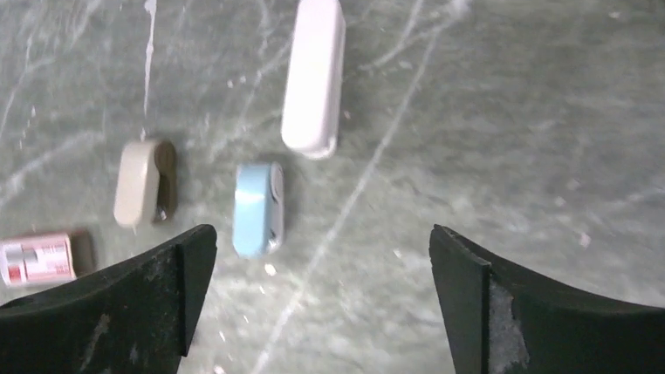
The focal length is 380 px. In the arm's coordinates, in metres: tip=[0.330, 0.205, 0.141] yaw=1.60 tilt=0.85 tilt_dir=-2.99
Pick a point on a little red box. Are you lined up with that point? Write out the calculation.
Little red box: at (37, 259)
Spot straight below the gripper: (355, 208)
Error right in the picture: about -0.254 m
Error up in the picture: about -0.043 m
Picture right, in the arm's axes = (cos(yaw), sin(yaw)) = (cos(1.60), sin(1.60)) = (-0.029, 1.000)
Picture up, in the arm's axes = (-sin(yaw), cos(yaw)) = (-1.000, -0.029)
Move = error right * picture right + error up * picture up = -0.254 * (-0.029, 1.000) + (-0.043) * (-1.000, -0.029) = (0.050, -0.253) m
Goal = tip + move = (0.330, 0.205) + (0.050, -0.253) = (0.380, -0.048) m
Length of the move = sqrt(0.050^2 + (-0.253)^2) = 0.258 m
Lined up (within 0.02 m)? 0.258 >= 0.02, so no
